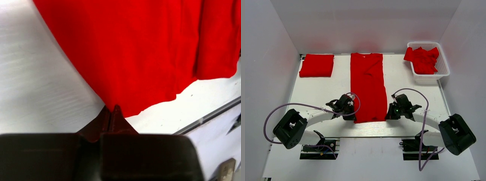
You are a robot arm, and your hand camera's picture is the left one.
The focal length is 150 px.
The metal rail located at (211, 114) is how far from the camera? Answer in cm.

Approximately 27.2 centimetres.

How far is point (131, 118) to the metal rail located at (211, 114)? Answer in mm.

Close to 184 millimetres.

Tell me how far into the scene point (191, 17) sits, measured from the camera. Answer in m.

It's 0.138 metres away.

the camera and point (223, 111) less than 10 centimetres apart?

Nope.

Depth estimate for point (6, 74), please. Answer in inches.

3.8 inches from the camera.

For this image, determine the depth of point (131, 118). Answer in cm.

Looks like 17.5 centimetres.

